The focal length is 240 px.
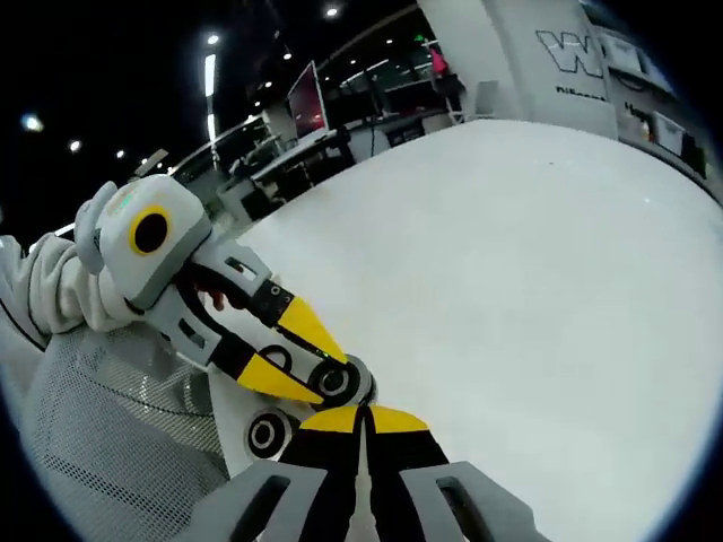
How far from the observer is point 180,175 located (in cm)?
305.2

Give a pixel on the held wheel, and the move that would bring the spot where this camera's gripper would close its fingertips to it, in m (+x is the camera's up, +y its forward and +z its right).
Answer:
[336, 382], offset (0.005, 0.008, -0.021)

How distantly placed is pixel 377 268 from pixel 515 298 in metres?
0.13

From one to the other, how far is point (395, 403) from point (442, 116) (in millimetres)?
2468

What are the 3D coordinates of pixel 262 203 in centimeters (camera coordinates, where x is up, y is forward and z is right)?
(125.0, 322.5, -154.1)

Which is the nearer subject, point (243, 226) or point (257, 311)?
point (257, 311)

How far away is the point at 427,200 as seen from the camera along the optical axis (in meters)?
0.30

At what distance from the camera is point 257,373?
4.66 inches

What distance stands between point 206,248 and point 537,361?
225 mm

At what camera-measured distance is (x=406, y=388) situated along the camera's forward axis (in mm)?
134

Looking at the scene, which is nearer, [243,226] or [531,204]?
[531,204]

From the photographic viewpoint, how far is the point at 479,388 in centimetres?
11.6

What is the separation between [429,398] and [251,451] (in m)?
0.12

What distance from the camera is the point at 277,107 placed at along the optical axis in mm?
3035

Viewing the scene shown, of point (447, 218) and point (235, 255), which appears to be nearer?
point (235, 255)

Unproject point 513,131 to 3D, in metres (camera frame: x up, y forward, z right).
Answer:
(0.488, 0.523, 0.468)

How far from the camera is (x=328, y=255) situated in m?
0.28

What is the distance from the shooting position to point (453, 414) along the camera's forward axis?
0.11 meters
